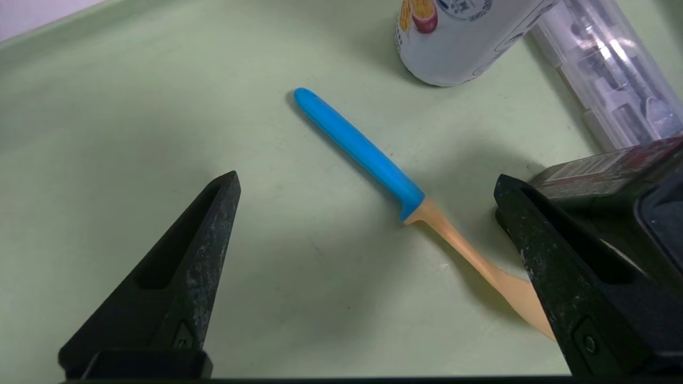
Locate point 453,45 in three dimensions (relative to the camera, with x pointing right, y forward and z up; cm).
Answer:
(4.3, 13.0, 5.7)

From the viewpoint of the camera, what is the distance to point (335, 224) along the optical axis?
6.45 inches

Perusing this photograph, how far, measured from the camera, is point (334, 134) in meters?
0.156

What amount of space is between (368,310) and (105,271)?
0.124m

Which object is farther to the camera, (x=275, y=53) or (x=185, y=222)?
(x=275, y=53)

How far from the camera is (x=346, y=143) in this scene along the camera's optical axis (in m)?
0.155

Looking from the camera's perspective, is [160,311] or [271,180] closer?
[160,311]

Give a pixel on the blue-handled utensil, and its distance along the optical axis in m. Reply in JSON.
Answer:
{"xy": [357, 146], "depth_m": 0.155}

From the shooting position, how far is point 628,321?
66 millimetres

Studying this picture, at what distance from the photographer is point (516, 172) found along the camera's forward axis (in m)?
0.169

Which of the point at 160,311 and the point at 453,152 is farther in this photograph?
the point at 453,152

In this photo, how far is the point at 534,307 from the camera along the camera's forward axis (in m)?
0.154

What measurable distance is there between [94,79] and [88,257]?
85 millimetres

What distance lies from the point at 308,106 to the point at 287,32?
44 mm

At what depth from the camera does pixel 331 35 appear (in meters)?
0.170

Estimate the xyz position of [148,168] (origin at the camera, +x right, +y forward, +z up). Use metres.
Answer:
(-0.091, 0.162, 0.012)

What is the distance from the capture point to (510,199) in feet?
0.366

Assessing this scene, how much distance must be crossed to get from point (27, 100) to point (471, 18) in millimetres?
199
